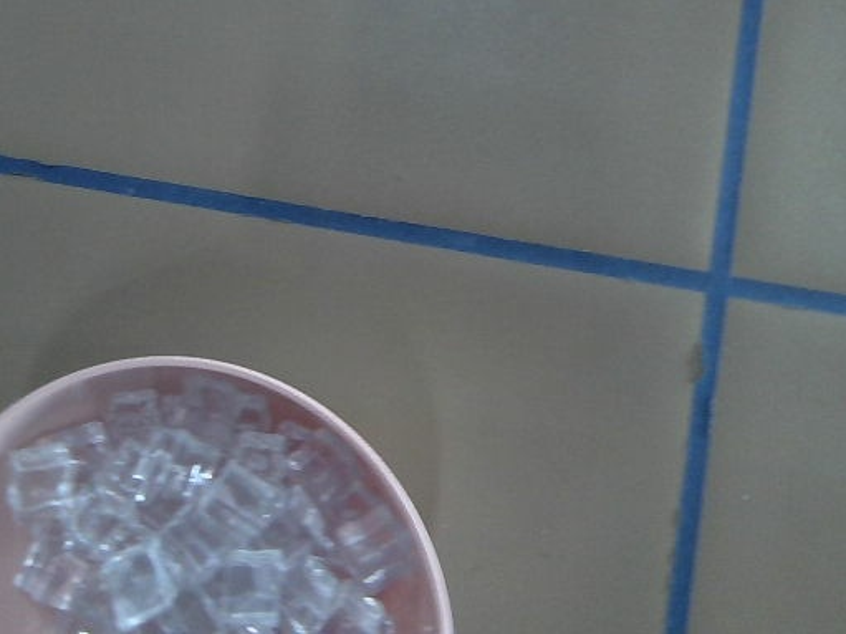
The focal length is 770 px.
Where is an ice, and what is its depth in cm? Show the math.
Position in the image: (138, 583)
Endpoints: (111, 598), (168, 569)
Size in the image = √((168 − 111)² + (598 − 569)²) = 64 px
True size ≈ 2.3 cm
Distance = focal length × true size ÷ size in the image = 770 × 2.3 ÷ 64 = 27.7 cm
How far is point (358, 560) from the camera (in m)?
0.302
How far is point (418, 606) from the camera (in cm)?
28.9
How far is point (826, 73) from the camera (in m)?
0.376
